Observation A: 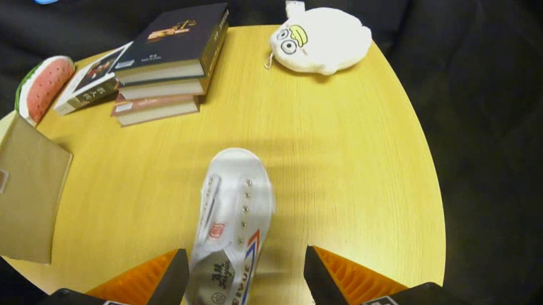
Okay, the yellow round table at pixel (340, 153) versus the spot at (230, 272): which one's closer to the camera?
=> spot at (230, 272)
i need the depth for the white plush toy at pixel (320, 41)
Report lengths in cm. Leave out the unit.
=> 36.1
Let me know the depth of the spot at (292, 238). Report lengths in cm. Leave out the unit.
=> 26.6
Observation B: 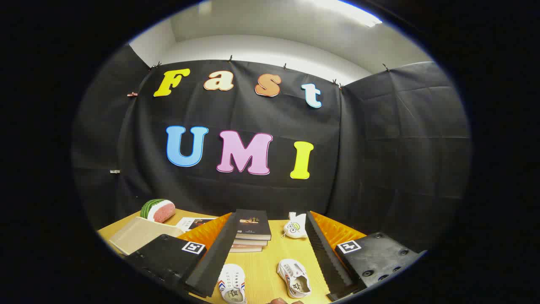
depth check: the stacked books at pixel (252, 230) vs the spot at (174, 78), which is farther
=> spot at (174, 78)
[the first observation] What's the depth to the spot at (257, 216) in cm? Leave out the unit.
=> 26.3
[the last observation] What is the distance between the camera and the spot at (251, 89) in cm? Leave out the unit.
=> 91.4
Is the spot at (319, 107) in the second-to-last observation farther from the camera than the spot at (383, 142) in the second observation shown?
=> no
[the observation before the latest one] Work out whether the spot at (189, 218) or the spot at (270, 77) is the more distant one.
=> spot at (270, 77)
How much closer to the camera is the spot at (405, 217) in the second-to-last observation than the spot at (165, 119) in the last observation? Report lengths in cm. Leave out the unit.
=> 50.7
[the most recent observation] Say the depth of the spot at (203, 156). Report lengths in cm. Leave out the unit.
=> 85.1
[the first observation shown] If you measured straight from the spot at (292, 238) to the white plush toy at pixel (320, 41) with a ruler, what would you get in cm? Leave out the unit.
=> 36.1
